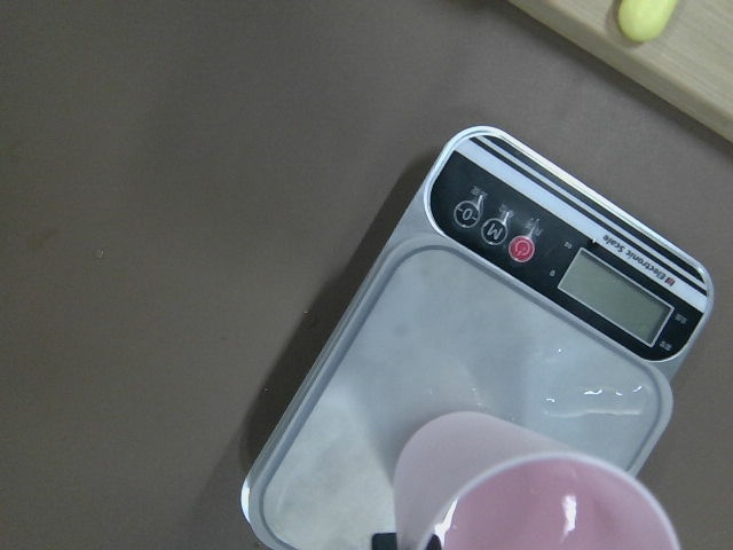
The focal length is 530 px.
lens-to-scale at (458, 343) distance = 0.220 meters
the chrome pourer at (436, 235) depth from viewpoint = chrome pourer not found
